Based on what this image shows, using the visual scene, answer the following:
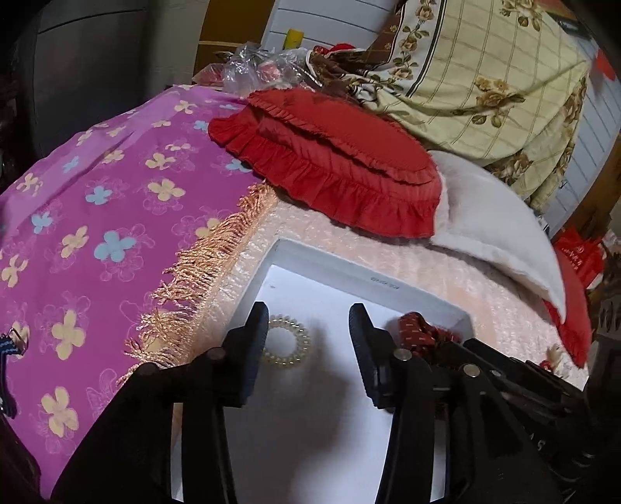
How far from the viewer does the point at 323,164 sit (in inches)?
10.10

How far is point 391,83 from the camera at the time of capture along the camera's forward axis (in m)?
0.610

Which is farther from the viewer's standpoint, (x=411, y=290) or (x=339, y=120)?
(x=339, y=120)

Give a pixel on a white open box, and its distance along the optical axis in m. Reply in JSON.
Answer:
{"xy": [349, 271], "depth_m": 0.200}

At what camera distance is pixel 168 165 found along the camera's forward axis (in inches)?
10.28

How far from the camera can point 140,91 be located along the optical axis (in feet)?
2.888

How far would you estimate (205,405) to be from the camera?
0.053 m

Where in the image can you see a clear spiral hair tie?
(287, 343)

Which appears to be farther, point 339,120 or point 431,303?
point 339,120

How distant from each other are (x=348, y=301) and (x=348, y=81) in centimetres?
68.5

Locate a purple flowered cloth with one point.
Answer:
[97,233]

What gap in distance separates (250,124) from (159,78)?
1.278m

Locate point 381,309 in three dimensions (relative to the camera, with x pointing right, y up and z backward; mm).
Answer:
(69, -53, -211)

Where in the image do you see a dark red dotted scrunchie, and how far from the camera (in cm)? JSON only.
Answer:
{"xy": [415, 330], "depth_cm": 16.2}

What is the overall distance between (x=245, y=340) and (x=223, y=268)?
0.373 feet

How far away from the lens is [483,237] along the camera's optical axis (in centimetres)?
28.7

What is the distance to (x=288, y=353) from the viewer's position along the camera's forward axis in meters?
0.160

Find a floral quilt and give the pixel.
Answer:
(485,78)

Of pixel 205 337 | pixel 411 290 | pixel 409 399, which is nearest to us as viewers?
pixel 409 399

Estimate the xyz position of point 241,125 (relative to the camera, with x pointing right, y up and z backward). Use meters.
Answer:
(-0.101, 0.201, -0.325)

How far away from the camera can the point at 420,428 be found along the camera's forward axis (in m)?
0.044

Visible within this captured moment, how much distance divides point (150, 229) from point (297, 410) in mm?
204
